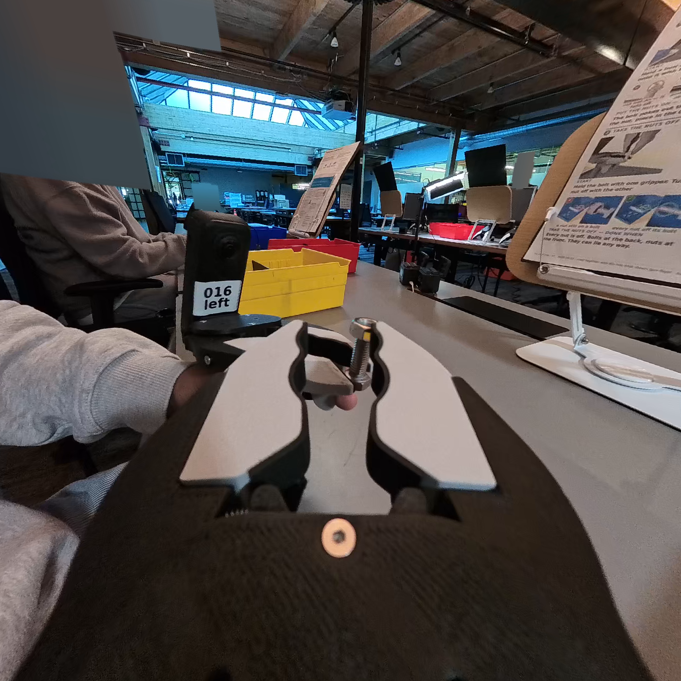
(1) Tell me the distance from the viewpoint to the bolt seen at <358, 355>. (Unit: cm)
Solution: about 15.8cm
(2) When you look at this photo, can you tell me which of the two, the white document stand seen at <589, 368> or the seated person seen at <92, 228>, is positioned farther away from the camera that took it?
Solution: the seated person
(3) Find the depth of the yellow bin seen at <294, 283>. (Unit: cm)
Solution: about 54.9cm
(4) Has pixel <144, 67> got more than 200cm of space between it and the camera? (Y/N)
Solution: Y
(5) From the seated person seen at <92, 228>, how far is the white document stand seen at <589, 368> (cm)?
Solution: about 112.3cm
